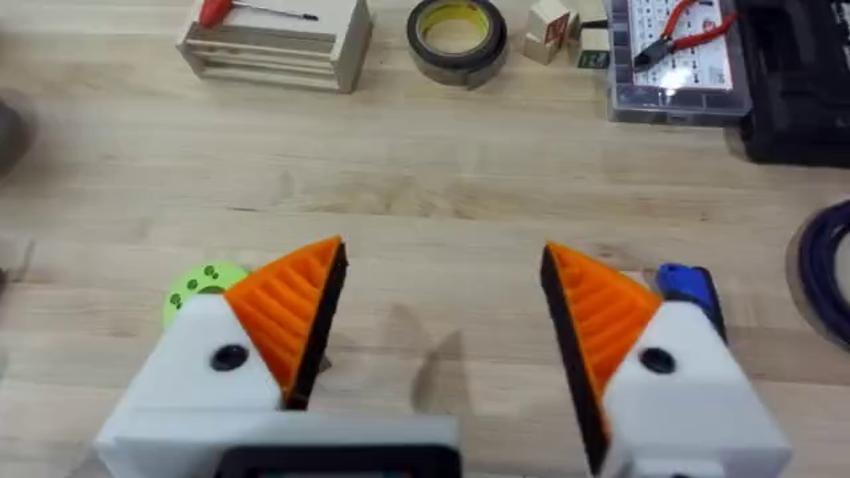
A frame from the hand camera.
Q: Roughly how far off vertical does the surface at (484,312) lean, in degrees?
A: 90 deg
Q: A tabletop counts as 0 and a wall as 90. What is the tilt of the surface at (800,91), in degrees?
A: 4 deg
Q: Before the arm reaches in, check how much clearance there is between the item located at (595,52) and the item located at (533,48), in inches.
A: 0.8 in
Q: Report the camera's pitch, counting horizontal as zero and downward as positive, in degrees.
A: 69 deg
